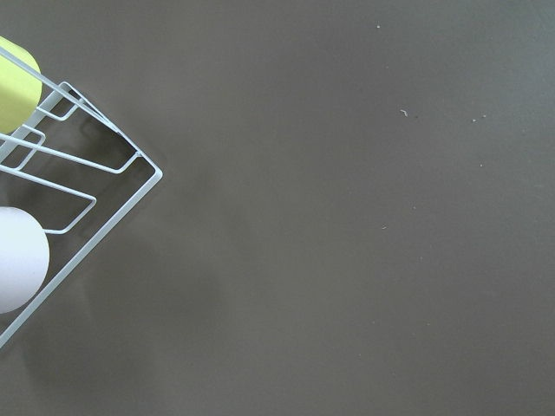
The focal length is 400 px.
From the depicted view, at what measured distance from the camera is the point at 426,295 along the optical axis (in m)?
0.347

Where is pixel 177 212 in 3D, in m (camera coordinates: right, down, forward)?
(-0.094, 0.002, 0.377)

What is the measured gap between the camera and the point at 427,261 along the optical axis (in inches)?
13.81

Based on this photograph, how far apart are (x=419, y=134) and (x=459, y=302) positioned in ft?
0.497

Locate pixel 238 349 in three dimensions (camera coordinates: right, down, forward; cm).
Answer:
(-3.5, 12.3, 35.6)

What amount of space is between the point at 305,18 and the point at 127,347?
0.352 metres

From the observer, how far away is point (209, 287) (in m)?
0.366

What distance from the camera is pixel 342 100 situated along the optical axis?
1.234 ft

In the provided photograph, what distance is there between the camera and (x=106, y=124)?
14.09 inches

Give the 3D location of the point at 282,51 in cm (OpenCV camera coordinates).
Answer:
(0.4, -15.3, 38.7)

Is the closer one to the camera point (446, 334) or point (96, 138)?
point (446, 334)

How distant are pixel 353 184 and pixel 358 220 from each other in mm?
33

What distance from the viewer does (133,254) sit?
1.234 ft

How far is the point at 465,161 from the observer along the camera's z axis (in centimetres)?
35.9

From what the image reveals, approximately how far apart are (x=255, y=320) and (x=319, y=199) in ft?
0.401

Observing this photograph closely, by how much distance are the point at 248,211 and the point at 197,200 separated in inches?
1.95

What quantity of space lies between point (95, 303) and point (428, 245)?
0.306m

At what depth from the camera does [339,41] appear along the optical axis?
0.384 metres

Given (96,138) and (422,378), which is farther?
(96,138)

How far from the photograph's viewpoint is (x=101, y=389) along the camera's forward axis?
363mm
